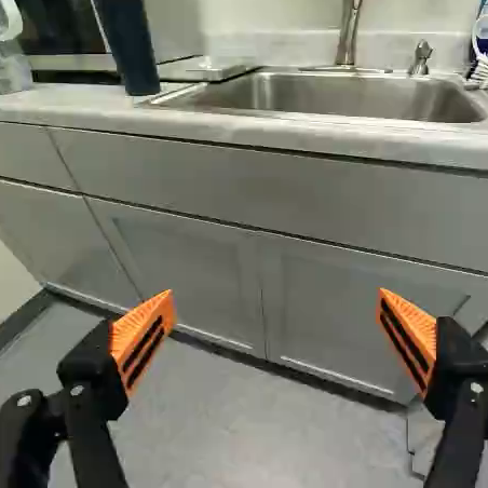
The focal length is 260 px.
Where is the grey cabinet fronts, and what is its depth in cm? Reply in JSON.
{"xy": [350, 299], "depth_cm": 55.2}
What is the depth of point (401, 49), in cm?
72.6
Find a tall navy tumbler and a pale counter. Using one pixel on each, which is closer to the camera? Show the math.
Tall navy tumbler: pixel (129, 43), depth ~ 47.4 cm
Pale counter: pixel (274, 134), depth ~ 37.8 cm
Compare the depths: 37.8 < 47.4
Closer to the camera: pale counter
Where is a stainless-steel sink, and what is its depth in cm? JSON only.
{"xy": [328, 96], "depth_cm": 74.0}
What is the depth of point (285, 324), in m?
0.70
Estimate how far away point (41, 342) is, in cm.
101.4
